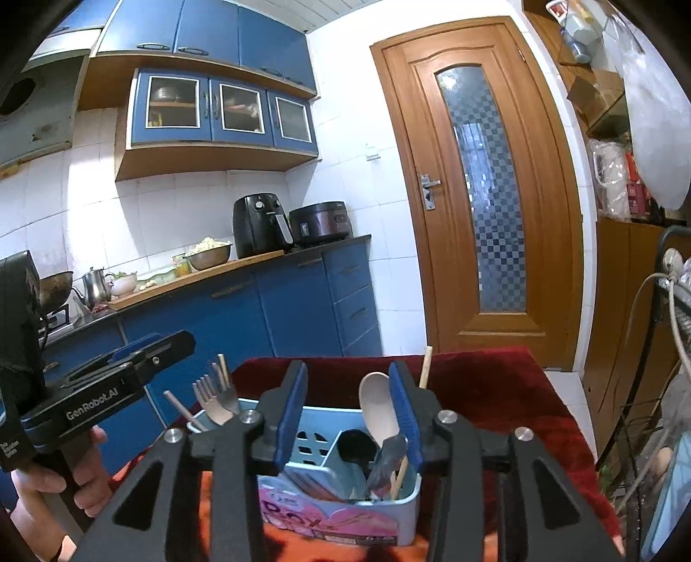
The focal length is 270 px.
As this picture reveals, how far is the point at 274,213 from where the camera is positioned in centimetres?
109.2

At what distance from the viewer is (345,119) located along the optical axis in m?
1.267

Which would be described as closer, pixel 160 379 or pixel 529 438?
pixel 529 438

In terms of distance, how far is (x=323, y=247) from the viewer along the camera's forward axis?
43.78 inches

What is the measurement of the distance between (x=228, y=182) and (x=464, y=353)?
140.0 centimetres

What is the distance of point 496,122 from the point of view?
0.888 meters

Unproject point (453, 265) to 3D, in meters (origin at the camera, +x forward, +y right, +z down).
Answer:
(1.242, 0.536, -0.172)

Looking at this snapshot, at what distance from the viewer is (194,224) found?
3.637 ft

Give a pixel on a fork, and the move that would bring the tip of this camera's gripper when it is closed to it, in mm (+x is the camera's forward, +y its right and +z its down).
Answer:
[214, 399], offset (88, -127, 58)

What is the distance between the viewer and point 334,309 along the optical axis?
1210 millimetres

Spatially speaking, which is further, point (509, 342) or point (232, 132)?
point (509, 342)

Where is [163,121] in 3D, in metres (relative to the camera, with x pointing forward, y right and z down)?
(0.651, -0.703, -0.684)

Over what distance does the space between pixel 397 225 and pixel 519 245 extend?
638 mm

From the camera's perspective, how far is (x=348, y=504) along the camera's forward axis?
137 mm

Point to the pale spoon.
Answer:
(380, 410)

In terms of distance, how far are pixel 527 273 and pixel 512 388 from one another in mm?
1017

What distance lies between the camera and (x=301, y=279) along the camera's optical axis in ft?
3.389

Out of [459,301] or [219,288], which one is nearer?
[219,288]

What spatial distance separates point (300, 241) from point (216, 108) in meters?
0.804
